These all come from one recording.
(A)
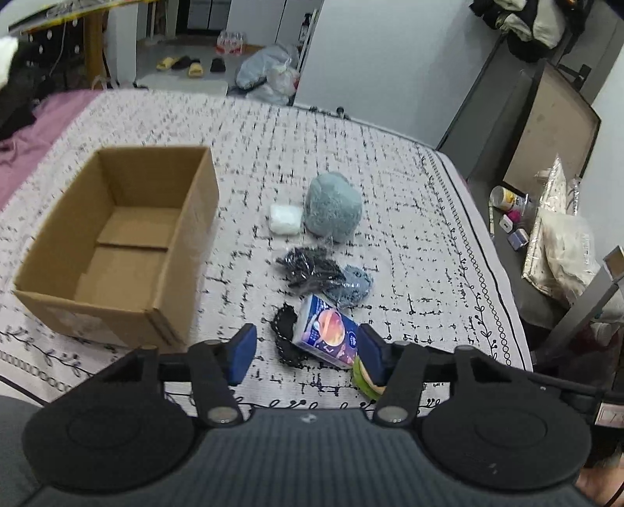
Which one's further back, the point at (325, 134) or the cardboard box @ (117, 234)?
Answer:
The point at (325, 134)
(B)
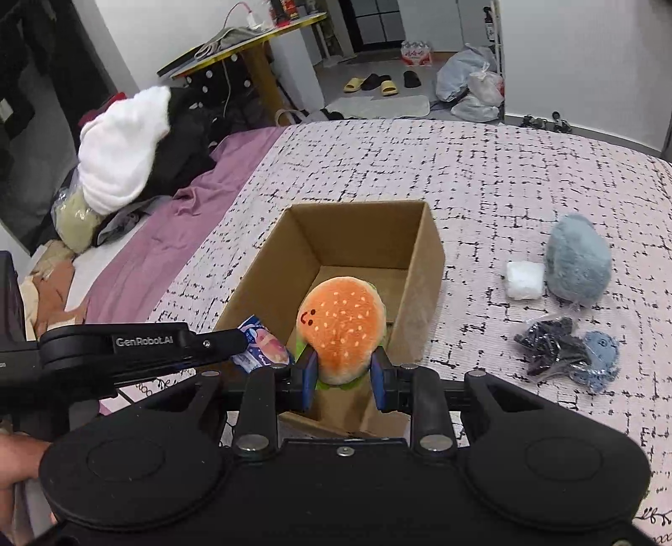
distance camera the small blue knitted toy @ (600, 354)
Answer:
0.209 m
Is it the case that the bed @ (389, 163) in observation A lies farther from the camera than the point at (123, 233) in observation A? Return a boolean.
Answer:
True
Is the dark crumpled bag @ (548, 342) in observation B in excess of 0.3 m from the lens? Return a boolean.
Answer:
False
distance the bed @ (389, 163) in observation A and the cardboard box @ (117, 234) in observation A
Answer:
0.500 m
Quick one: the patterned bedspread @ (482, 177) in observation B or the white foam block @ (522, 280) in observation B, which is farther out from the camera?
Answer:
The patterned bedspread
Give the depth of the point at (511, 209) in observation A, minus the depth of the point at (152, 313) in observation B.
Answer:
0.211 m
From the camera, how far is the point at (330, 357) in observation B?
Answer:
0.123 m
